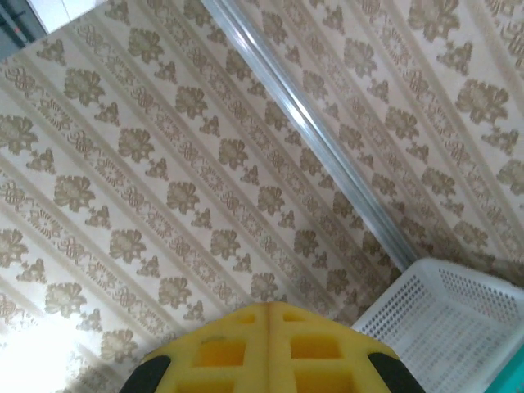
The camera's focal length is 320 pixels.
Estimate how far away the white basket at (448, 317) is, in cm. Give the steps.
True size ≈ 26.4 cm
Opposite edges: (401, 277), (503, 366)
Size in the image = √((503 − 401)² + (366 − 277)²) = 135 px
Depth = focal length × true size / size in the image = 320 × 26.4 / 135 = 62.6 cm
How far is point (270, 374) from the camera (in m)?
0.058
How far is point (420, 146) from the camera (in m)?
0.559
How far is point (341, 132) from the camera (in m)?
0.696
